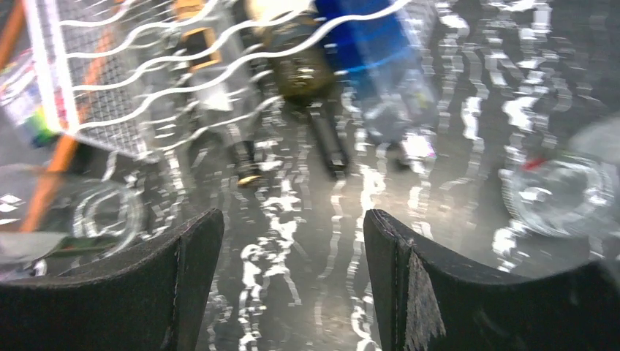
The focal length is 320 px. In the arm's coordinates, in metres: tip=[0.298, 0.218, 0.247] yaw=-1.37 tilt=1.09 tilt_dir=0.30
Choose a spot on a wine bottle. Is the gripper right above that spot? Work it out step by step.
Wine bottle: pixel (229, 100)
Where the gripper would land: (337, 233)
Gap right in the image ≈ -0.110 m
Gap up in the image ≈ 0.145 m
Image right, in the arm's axes = (cos(yaw), sin(yaw)) = (cos(-1.37), sin(-1.37)) = (0.199, -0.980)
Image up, in the arm's axes = (-sin(yaw), cos(yaw)) = (0.980, 0.199)
Move = gap right × image right + gap up × image up = -0.110 × (0.199, -0.980) + 0.145 × (0.980, 0.199) = (0.120, 0.137) m
Goal = tip + move = (0.298, 0.218) + (0.120, 0.137) = (0.418, 0.355) m
Distance to move = √(0.120² + 0.137²) = 0.182 m
Lined up (within 0.02 m)? 0.182 ≥ 0.02, so no
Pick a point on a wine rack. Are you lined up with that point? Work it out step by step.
Wine rack: pixel (87, 63)
Where the gripper would land: (337, 233)
Gap right in the image ≈ -0.270 m
Gap up in the image ≈ 0.189 m
Image right, in the arm's axes = (cos(yaw), sin(yaw)) = (cos(-1.37), sin(-1.37)) = (0.199, -0.980)
Image up, in the arm's axes = (-sin(yaw), cos(yaw)) = (0.980, 0.199)
Move = gap right × image right + gap up × image up = -0.270 × (0.199, -0.980) + 0.189 × (0.980, 0.199) = (0.131, 0.302) m
Goal = tip + move = (0.298, 0.218) + (0.131, 0.302) = (0.429, 0.520) m
Distance to move = √(0.131² + 0.302²) = 0.329 m
Lined up (within 0.02 m)? 0.329 ≥ 0.02, so no
